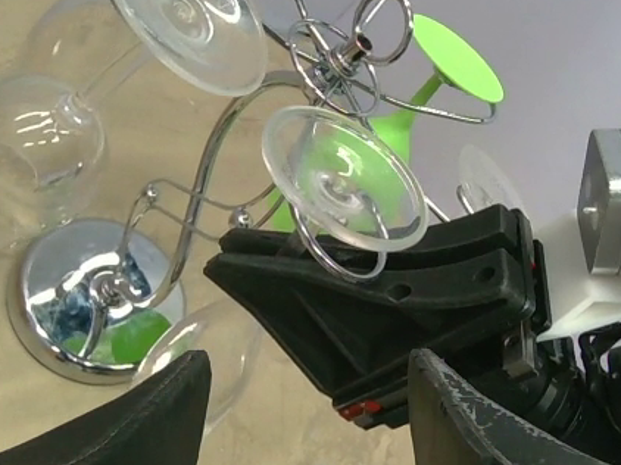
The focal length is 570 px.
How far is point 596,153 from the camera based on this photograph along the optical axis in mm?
197

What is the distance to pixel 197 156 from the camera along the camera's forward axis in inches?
25.75

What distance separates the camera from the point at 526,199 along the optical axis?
2.459 ft

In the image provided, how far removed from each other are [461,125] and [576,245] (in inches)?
24.73

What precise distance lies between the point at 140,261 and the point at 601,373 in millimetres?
398

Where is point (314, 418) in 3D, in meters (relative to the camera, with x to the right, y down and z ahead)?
(0.004, 0.193, 0.585)

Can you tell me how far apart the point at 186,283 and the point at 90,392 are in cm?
14.2

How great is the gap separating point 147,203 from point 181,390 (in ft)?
1.46

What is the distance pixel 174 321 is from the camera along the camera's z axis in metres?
0.52

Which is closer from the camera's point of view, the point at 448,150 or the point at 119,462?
the point at 119,462

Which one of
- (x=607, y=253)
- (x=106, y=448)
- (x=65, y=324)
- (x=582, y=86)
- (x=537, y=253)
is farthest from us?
(x=582, y=86)

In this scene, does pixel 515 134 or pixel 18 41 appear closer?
pixel 18 41

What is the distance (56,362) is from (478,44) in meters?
0.65

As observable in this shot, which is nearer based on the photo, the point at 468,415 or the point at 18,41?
the point at 468,415

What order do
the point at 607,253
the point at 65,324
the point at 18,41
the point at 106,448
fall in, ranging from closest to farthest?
the point at 106,448
the point at 607,253
the point at 65,324
the point at 18,41

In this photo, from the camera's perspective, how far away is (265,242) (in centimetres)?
24.1

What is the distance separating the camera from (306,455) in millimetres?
556

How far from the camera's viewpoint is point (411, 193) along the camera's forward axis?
227 millimetres

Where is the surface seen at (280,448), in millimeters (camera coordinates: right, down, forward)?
(-29, 208, 542)

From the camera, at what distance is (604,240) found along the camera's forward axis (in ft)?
0.61

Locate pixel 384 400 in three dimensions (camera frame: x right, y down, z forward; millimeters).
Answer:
(31, 70, 232)

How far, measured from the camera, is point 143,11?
0.672 ft

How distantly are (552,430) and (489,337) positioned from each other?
0.07m
